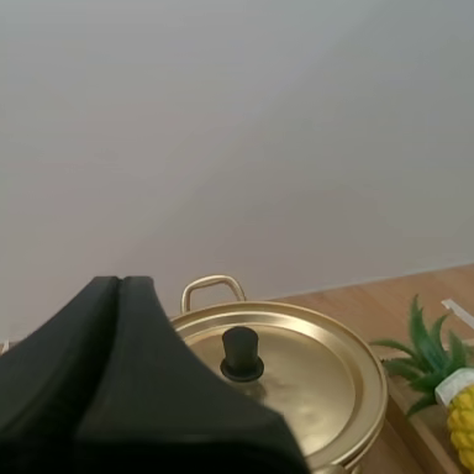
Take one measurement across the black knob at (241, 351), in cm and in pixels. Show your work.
Real size ≈ 3.3 cm
Edges: (241, 327), (241, 382)
Size in the image = 382 - 327 = 55 px
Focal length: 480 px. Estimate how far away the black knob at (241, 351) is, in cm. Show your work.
Distance from the camera = focal length · real size / size in the image = 480 · 3.3 / 55 = 28.8 cm
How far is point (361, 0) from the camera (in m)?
0.452
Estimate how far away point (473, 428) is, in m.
0.267
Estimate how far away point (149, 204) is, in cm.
48.9
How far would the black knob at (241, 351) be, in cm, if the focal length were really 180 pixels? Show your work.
Distance from the camera = focal length · real size / size in the image = 180 · 3.3 / 55 = 10.8 cm
